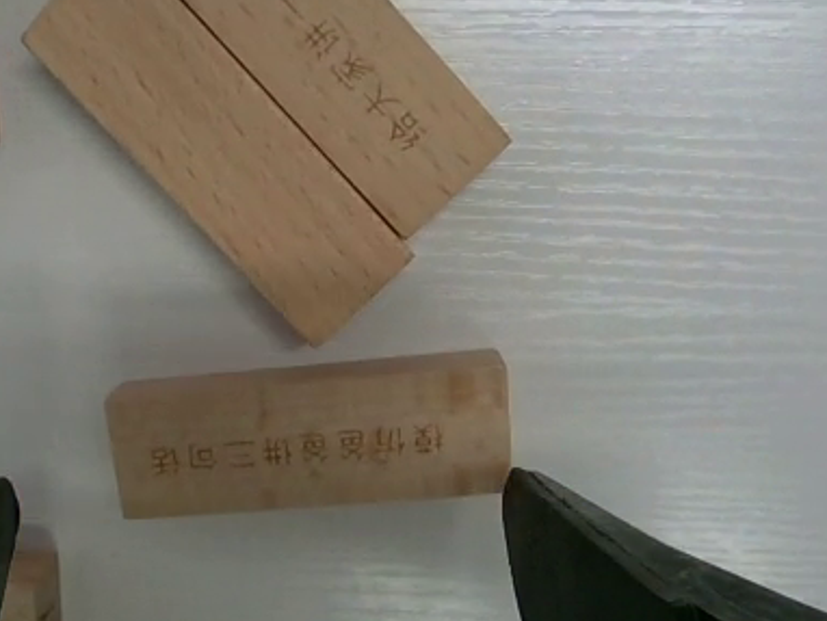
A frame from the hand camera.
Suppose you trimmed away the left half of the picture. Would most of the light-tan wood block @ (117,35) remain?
no
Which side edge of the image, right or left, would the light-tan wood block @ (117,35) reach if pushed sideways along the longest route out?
right
